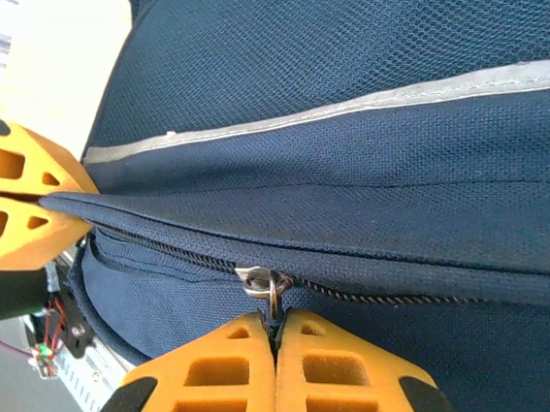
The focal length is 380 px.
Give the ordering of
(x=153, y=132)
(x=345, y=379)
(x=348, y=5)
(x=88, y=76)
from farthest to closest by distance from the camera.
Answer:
(x=88, y=76) > (x=153, y=132) > (x=348, y=5) > (x=345, y=379)

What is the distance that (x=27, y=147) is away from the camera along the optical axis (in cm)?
13.5

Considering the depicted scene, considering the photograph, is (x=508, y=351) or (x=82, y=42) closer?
(x=508, y=351)

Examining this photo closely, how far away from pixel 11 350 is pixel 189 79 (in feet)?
1.729

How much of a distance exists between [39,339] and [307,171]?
0.491 meters

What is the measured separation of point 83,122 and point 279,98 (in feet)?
1.200

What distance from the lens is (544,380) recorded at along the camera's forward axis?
3.37 inches

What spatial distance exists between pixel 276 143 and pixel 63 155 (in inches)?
3.54

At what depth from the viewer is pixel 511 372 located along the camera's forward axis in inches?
3.46

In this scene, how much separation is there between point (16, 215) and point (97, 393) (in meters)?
0.338

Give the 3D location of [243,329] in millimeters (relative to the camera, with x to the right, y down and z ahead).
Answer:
(-7, 26, 83)

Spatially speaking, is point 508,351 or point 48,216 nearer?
point 508,351

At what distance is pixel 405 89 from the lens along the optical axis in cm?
10.1

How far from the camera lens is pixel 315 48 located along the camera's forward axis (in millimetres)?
118

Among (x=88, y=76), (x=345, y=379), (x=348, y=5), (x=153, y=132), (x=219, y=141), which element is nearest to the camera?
(x=345, y=379)

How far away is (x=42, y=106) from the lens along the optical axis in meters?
0.473

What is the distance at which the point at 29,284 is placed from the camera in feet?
1.325

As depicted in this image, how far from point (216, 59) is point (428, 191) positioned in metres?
0.091

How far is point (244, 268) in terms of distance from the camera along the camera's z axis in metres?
0.090

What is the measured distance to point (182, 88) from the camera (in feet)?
0.488

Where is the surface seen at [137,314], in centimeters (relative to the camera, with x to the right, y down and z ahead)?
(-4.9, 3.9, 13.8)

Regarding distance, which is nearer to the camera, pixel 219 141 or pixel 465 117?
pixel 465 117

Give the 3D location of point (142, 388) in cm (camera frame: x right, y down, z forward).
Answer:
(-2.1, 2.9, 6.1)
